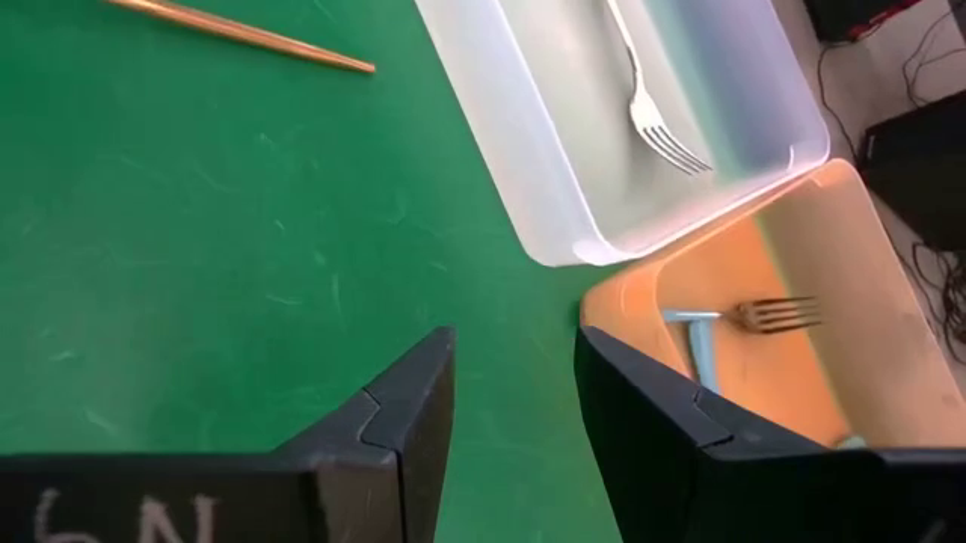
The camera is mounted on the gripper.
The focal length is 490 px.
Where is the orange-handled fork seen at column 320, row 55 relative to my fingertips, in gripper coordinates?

Left 8.6 cm, up 7.0 cm, forward 15.7 cm.

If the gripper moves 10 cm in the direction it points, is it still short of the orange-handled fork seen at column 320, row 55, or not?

Yes.

